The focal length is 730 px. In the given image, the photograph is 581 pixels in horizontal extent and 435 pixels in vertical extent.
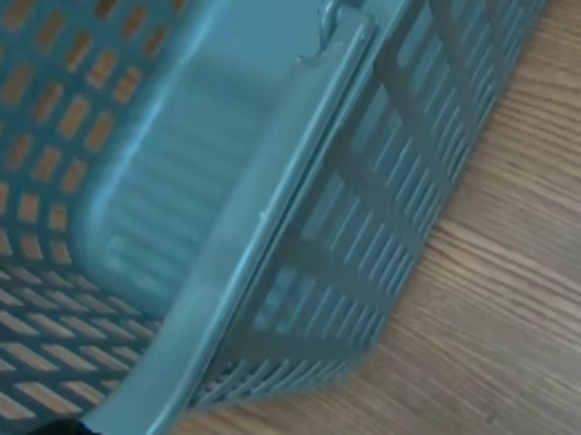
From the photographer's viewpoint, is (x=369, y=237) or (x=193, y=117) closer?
(x=369, y=237)

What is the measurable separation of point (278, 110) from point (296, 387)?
190 millimetres

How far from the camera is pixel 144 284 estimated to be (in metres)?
0.505

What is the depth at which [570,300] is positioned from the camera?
0.413 meters

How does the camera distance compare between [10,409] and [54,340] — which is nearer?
[10,409]

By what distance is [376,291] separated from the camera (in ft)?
1.224

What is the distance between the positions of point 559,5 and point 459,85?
18.8 cm

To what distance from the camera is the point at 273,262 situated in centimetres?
23.5

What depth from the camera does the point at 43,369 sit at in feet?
1.076

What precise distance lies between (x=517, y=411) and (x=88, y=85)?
0.334 meters

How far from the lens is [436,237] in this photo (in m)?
0.456

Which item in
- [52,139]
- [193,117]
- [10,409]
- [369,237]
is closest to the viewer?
[10,409]

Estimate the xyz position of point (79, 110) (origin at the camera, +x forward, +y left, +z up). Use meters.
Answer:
(0.496, 0.129, 0.068)

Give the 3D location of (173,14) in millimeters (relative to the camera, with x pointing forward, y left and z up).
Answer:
(526, 77, 140)

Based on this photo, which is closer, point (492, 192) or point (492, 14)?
point (492, 14)

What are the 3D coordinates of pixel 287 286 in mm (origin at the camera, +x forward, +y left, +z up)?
(259, 0, -24)

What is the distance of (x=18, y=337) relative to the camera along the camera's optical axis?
350 millimetres

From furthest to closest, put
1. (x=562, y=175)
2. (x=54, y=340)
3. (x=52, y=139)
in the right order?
(x=52, y=139), (x=562, y=175), (x=54, y=340)

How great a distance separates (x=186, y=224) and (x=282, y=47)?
0.448ft

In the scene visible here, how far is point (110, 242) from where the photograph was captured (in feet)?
1.710

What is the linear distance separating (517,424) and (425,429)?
55 mm

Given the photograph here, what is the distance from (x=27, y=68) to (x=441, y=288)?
10.83 inches

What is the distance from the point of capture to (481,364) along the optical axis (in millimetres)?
425
